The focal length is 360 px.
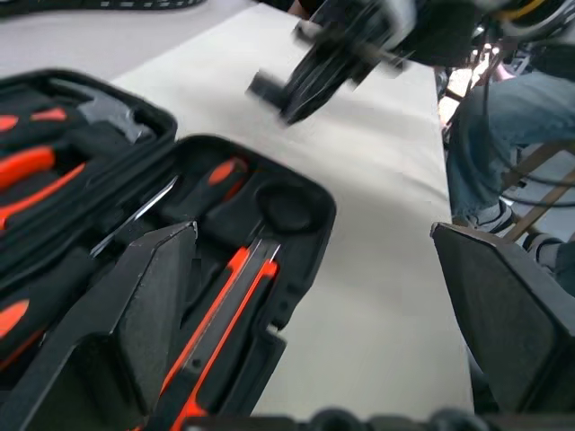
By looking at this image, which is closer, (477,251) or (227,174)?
(477,251)

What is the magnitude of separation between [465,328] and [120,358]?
77mm

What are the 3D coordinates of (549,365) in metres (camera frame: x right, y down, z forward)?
(0.046, 0.026, 0.061)

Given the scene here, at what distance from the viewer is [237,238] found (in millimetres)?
237

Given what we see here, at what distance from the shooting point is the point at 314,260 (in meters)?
0.234

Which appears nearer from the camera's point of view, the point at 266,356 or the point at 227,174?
the point at 266,356

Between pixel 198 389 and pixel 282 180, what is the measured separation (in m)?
0.168

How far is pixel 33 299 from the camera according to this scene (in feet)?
0.558

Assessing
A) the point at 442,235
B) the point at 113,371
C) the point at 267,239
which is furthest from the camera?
the point at 267,239

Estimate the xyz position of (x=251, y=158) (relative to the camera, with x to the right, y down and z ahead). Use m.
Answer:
(-0.029, -0.047, 0.289)

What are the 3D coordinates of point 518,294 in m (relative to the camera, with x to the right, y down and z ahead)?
(0.045, 0.015, 0.068)

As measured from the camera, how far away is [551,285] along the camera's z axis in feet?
0.217

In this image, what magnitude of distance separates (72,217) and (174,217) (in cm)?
5.8

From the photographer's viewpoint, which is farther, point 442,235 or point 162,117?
point 162,117

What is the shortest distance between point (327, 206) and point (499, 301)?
0.201 m

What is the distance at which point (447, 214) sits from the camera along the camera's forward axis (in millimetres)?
349

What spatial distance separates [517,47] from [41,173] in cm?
38.8

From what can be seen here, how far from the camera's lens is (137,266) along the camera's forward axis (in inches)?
2.80

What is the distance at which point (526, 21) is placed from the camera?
0.287 meters

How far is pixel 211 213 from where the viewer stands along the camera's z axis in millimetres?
245

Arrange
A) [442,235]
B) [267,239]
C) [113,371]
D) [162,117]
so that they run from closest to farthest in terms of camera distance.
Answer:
[113,371] → [442,235] → [267,239] → [162,117]

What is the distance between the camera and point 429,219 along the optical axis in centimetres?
33.4
